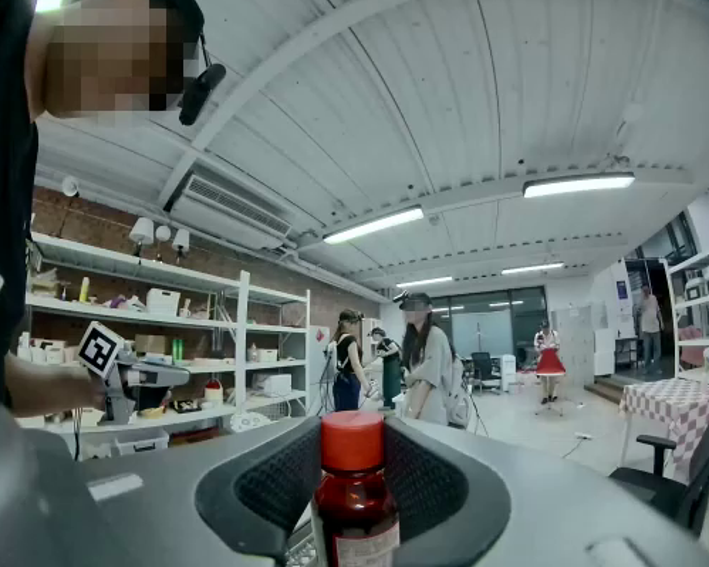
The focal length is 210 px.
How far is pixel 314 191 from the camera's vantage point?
7.548 feet

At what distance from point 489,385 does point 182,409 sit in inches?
216.04

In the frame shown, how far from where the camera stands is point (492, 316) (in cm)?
446.0

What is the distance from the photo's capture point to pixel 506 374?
3767mm

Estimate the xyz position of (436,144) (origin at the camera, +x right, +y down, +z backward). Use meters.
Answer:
(0.708, -1.231, -1.676)

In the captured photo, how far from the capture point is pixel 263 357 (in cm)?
229.7

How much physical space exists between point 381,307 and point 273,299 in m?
3.674

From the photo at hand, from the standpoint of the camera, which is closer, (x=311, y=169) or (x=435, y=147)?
(x=435, y=147)

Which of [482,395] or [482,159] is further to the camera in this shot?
[482,395]

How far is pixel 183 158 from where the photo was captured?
1.401 metres

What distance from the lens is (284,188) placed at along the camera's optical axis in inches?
87.20

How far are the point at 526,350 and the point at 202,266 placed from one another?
240.37 inches

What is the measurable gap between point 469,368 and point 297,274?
14.310 ft

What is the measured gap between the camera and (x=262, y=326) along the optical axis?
87.59 inches

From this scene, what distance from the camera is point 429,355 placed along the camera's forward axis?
103.4cm

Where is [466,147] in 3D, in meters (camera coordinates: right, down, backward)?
(0.986, -1.239, -1.659)

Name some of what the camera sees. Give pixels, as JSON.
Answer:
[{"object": "small bottle", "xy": [357, 525]}]

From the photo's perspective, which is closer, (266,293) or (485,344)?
(266,293)
